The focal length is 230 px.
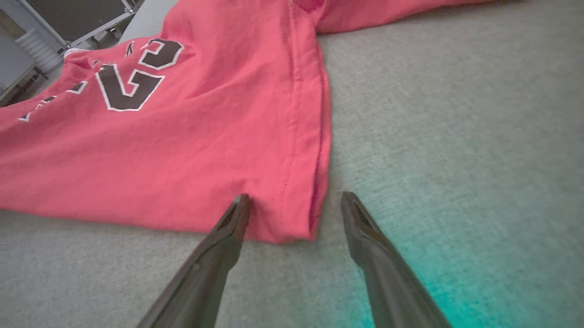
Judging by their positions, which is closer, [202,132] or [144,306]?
[144,306]

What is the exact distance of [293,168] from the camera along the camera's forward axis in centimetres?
11.4

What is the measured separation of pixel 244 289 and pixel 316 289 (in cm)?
3.1

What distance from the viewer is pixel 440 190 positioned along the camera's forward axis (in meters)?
0.095

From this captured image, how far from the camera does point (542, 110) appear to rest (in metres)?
0.099

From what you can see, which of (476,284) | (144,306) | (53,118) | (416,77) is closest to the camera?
(476,284)

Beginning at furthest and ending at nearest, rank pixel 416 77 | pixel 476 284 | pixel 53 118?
1. pixel 53 118
2. pixel 416 77
3. pixel 476 284

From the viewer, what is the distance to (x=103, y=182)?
14.4 cm

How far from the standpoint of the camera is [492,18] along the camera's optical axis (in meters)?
0.139

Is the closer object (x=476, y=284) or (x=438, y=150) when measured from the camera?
(x=476, y=284)

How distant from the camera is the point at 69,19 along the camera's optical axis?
5.755 ft

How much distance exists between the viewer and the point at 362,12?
157 mm

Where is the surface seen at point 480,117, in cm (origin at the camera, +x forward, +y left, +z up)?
(10.6, -9.0, 3.1)

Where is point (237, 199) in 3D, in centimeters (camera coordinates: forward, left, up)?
(10.3, 2.5, -0.8)

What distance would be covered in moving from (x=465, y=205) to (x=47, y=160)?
267 millimetres

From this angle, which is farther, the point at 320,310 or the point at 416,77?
the point at 416,77

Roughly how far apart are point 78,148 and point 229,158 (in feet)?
0.411

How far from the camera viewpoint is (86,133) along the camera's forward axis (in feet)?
0.554

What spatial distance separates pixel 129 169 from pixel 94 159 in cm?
3.6

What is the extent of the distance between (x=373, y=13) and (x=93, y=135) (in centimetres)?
22.2

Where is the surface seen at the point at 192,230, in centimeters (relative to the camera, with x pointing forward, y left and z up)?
(11.7, 5.2, -2.5)

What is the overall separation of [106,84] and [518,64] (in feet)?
0.974

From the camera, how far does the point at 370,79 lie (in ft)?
0.446
